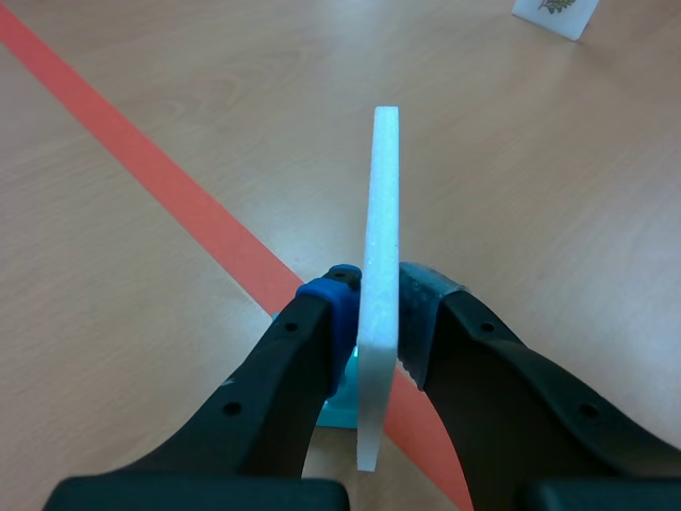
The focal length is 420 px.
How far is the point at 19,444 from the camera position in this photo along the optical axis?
129 millimetres

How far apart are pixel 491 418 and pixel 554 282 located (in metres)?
0.112

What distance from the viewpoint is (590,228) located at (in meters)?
0.189

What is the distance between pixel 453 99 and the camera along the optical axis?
23.9 centimetres

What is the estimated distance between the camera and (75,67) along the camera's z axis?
24.1 cm

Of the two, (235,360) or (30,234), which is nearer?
(235,360)

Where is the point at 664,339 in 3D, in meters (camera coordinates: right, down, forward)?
(0.123, 0.029, 0.159)

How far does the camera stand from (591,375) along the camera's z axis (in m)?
0.150

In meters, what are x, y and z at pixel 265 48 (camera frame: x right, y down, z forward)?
(-0.049, -0.135, 0.260)

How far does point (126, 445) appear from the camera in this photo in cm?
13.1

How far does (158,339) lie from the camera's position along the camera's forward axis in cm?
15.1

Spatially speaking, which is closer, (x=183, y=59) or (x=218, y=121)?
(x=218, y=121)

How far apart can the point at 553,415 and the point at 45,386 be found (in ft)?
0.506

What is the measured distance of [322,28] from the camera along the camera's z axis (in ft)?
0.909

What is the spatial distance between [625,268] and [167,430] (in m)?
0.189

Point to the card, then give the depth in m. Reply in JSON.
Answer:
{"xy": [380, 257], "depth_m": 0.087}

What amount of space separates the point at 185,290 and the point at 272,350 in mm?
96
